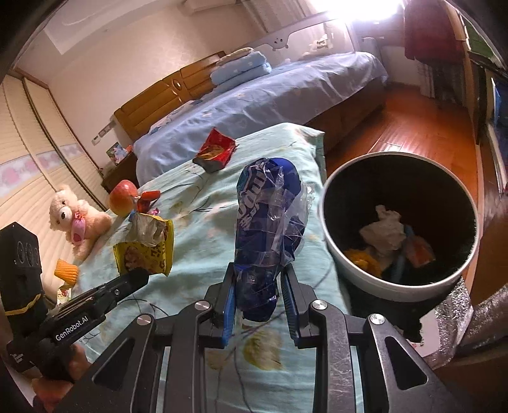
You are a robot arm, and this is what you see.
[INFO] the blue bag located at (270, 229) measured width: 38 millimetres.
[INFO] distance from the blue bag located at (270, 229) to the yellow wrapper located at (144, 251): 115 millimetres.
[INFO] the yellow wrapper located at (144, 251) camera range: 148 millimetres.
